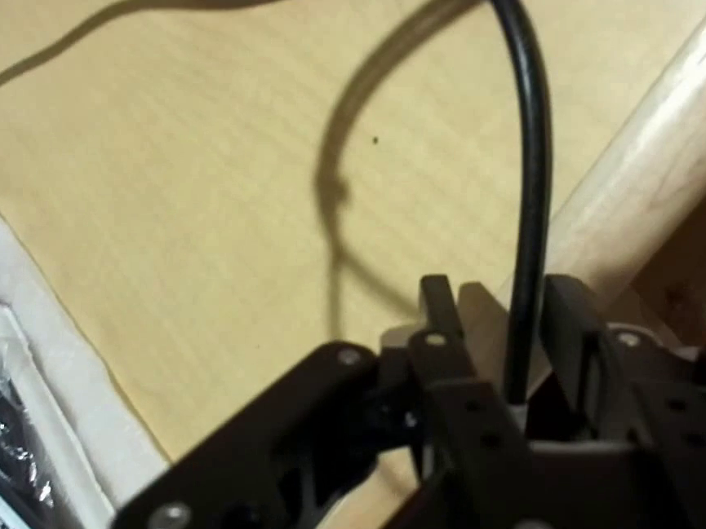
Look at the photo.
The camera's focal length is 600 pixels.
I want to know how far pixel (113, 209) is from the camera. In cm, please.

It's about 31.4 cm away.

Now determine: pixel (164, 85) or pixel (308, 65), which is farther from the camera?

My answer is pixel (164, 85).

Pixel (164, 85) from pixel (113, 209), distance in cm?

7.2 cm

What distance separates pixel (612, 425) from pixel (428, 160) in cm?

10.9 cm

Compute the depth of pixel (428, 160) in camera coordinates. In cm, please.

It's 19.9 cm away.

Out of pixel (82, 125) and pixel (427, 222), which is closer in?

Pixel (427, 222).

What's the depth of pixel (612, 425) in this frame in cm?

Roughly 11.6 cm.

